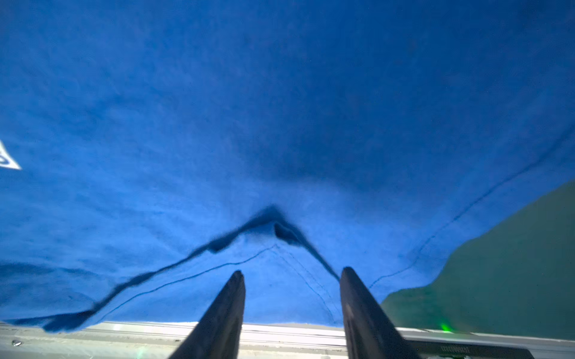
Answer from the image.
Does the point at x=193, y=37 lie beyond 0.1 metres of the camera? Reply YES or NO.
NO.
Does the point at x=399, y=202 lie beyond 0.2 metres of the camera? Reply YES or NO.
NO.
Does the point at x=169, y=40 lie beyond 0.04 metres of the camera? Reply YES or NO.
YES.
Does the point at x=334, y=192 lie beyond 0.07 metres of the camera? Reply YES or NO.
YES.
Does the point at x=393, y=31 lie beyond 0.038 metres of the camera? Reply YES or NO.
YES.
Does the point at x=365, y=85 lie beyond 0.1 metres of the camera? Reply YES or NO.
NO.
